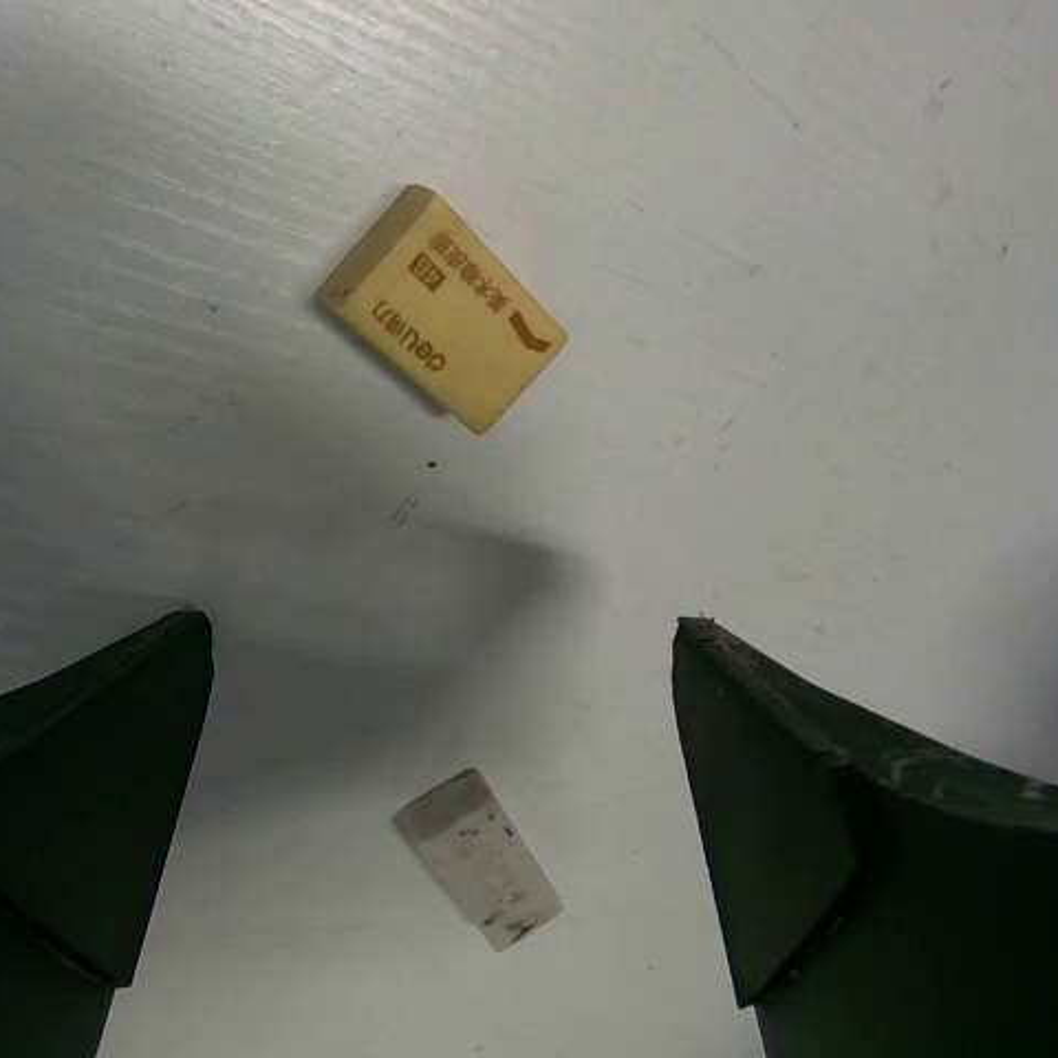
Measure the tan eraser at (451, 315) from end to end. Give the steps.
Actual size ~ 3.4 cm
Edges: (364, 235), (527, 384)
Size in the image = sqrt((527 - 364)**2 + (384 - 235)**2) = 221 px
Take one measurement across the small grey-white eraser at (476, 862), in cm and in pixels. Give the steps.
Actual size ~ 2.2 cm
Edges: (439, 887), (519, 836)
Size in the image = sqrt((519 - 439)**2 + (887 - 836)**2) = 95 px
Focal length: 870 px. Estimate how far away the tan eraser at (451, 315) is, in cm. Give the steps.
Depth = focal length * actual size / size in the image = 870 * 3.4 / 221 = 13.4 cm
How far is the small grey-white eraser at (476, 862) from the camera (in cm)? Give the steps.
Depth = focal length * actual size / size in the image = 870 * 2.2 / 95 = 20.1 cm
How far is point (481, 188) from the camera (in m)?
0.134
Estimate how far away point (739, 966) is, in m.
0.113
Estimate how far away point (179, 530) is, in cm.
14.2
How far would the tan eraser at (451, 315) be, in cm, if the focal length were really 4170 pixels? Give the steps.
Depth = focal length * actual size / size in the image = 4170 * 3.4 / 221 = 64.2 cm
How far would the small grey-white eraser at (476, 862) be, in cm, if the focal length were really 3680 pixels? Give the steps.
Depth = focal length * actual size / size in the image = 3680 * 2.2 / 95 = 85.2 cm
